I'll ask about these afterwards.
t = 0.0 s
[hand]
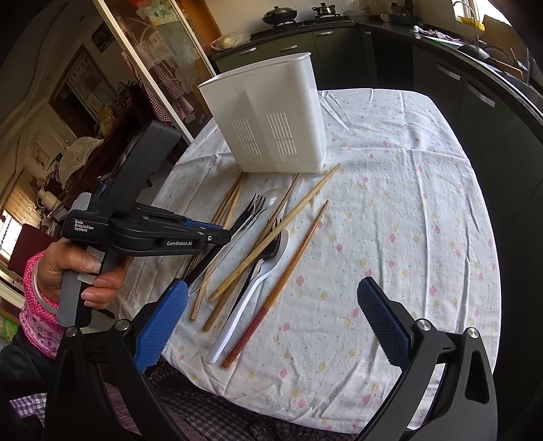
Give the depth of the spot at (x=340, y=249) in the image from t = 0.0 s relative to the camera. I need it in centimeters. about 21.7 cm
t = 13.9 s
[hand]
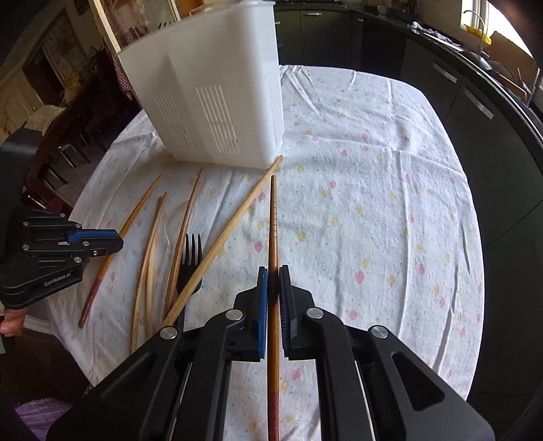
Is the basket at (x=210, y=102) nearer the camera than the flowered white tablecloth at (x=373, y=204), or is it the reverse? the basket
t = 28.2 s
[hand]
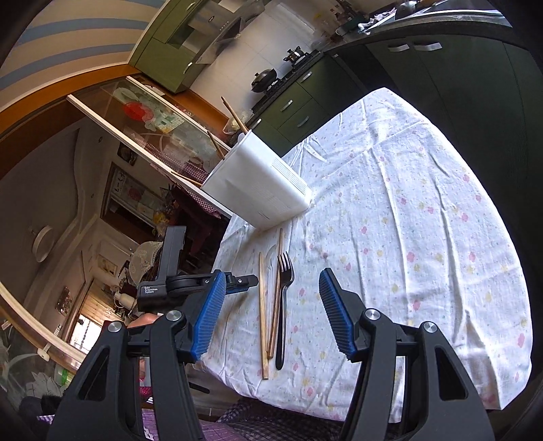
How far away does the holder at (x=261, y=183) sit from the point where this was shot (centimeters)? about 33.3 cm
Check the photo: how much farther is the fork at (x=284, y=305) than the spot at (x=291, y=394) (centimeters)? about 9.4 cm
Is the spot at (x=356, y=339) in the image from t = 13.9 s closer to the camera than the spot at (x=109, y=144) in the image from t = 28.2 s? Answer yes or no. yes
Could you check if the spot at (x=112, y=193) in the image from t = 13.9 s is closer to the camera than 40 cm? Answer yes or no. yes
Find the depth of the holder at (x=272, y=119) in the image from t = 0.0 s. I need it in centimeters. about 22.6 cm
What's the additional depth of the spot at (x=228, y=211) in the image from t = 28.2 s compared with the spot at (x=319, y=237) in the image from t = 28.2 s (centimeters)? about 111.6 cm
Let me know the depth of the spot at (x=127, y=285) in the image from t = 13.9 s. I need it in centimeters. about 17.4 cm
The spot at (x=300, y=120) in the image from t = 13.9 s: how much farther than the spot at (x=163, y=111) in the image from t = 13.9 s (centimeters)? about 8.0 cm
